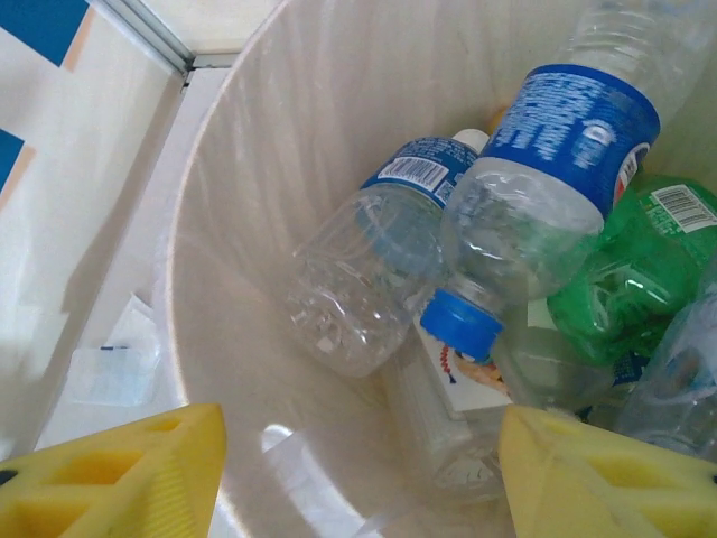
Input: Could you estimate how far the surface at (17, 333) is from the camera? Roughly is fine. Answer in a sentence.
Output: Its depth is about 0.59 meters.
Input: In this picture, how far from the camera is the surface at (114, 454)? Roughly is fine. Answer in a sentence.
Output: The depth is 0.07 meters.
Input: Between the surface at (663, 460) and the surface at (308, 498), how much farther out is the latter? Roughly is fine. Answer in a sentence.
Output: Depth difference is 0.08 meters.
